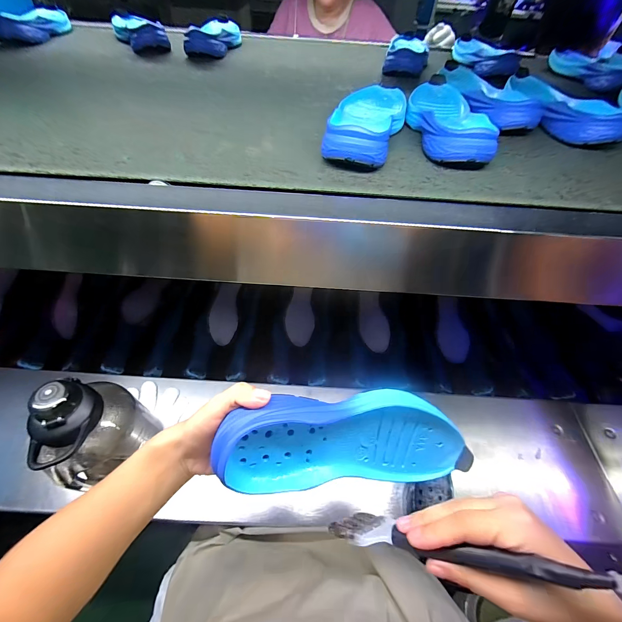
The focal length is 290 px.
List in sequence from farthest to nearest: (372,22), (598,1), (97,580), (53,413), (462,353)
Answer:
1. (372,22)
2. (598,1)
3. (462,353)
4. (53,413)
5. (97,580)

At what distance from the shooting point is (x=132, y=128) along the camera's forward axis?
0.386 metres

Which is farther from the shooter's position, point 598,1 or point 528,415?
point 598,1

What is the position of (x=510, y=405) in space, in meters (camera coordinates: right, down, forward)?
(0.423, 0.200, 0.615)

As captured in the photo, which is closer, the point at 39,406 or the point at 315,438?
the point at 315,438

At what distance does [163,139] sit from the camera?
1.200 feet

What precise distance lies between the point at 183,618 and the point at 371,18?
5.401ft

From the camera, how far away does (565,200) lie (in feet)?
1.048

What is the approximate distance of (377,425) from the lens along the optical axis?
0.919 feet

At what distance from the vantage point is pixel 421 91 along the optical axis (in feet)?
1.515

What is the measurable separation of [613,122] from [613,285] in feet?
2.709

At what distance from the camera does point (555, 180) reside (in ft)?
1.132

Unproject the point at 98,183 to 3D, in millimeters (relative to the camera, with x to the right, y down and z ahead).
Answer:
(-222, -134, 304)

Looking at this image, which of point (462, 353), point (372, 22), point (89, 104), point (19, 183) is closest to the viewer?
point (19, 183)

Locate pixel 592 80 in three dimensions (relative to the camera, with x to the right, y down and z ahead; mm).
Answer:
(564, -461, 581)

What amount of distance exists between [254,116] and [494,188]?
13.13 inches

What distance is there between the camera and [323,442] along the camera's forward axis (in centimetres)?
26.6

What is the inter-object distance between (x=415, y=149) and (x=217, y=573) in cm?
66.1

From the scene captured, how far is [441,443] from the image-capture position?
29.3cm

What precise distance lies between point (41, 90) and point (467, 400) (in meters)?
0.914

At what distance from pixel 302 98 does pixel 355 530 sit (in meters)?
0.579

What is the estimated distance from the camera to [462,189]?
32.1 centimetres

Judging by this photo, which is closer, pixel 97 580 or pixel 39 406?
pixel 97 580
